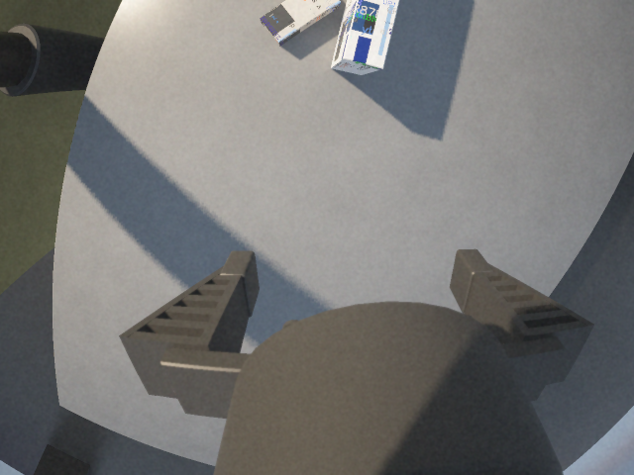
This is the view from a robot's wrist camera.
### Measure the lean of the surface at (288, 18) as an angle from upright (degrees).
90

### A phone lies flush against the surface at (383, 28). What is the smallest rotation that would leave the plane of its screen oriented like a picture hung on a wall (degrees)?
90

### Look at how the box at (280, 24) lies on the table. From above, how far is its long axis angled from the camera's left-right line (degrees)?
37

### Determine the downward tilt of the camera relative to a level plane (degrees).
66

